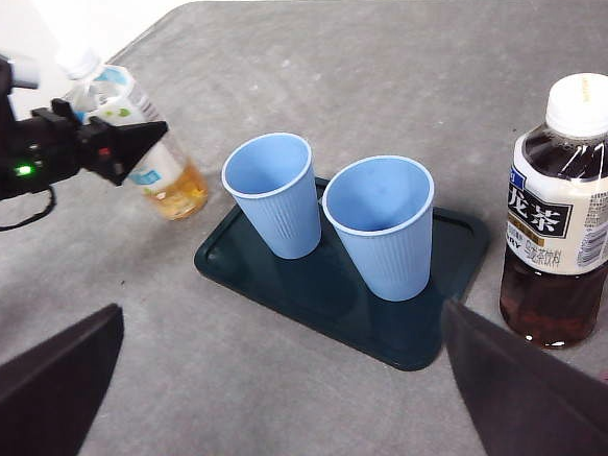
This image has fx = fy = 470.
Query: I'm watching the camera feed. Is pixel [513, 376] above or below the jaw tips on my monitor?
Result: below
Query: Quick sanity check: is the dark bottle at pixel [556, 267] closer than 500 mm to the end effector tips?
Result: yes
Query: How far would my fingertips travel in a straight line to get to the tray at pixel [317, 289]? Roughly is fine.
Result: 321 mm
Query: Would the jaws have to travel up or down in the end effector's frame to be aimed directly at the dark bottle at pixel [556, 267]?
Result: down
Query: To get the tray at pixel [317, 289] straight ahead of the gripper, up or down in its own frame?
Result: down
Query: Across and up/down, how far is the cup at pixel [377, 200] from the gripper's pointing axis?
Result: right 81 mm / down 72 mm
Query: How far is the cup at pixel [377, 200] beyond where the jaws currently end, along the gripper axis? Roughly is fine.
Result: 274 mm
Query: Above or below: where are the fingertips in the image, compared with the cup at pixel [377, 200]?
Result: below
